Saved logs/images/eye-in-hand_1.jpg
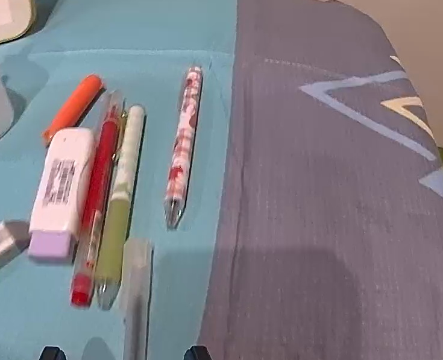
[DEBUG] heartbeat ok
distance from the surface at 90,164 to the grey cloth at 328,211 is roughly 12.7 centimeters
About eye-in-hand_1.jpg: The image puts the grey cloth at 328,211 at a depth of 19.3 centimeters.
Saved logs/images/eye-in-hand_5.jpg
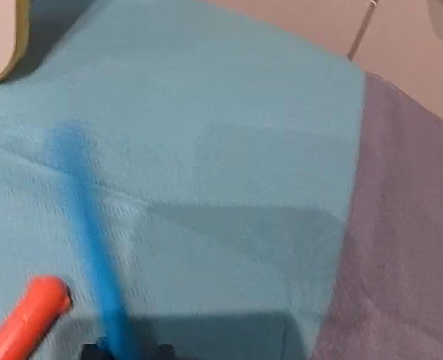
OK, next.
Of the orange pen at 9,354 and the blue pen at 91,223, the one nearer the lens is the orange pen.
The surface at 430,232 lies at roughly 18.0 centimeters from the camera.
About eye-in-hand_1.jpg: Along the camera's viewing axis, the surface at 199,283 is 15.8 centimeters out.
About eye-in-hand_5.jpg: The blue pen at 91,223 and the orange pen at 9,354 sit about 6.1 centimeters from each other.
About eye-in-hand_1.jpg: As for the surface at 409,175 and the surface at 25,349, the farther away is the surface at 409,175.
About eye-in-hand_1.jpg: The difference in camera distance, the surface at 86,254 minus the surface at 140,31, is -14.7 centimeters.
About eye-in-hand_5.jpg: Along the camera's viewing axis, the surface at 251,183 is 16.8 centimeters out.
